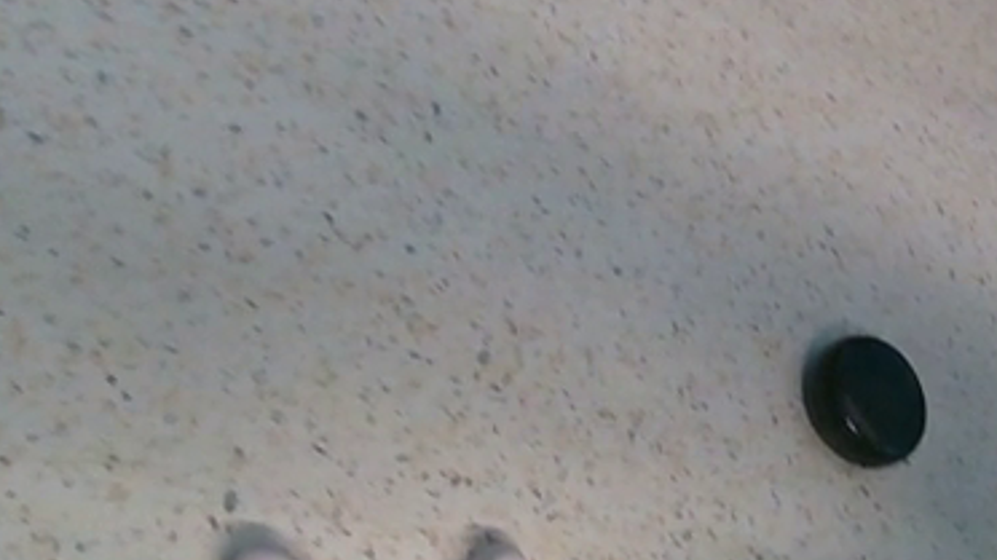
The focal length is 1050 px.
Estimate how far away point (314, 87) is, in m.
0.32
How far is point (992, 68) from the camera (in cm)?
54.1
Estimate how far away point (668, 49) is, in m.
0.41
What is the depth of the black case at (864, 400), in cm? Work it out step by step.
Actual size ≈ 4.7 cm
Edges: (844, 339), (886, 466)
Apparent size = √((886 − 844)² + (466 − 339)²) = 134 px
Distance = focal length × actual size ÷ apparent size = 1050 × 4.7 ÷ 134 = 36.8 cm
